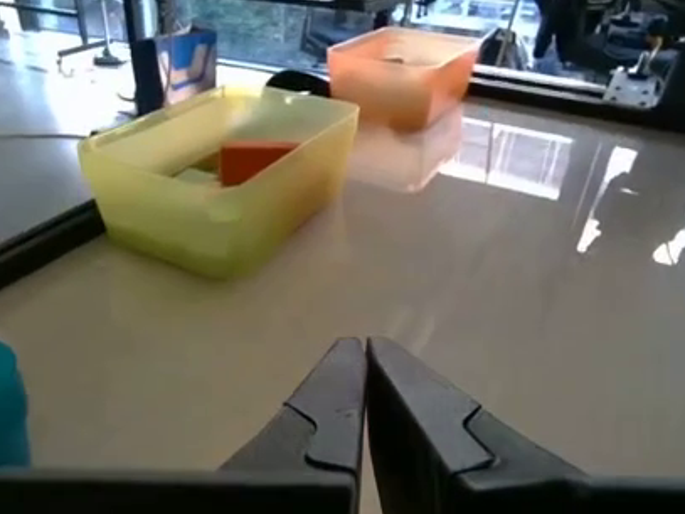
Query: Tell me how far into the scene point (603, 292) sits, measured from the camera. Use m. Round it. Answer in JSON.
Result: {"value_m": 0.36}
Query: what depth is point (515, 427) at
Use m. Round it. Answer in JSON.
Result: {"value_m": 0.26}
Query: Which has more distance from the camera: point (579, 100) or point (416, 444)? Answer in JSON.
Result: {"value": "point (579, 100)"}
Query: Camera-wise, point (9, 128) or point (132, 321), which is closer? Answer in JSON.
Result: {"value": "point (132, 321)"}
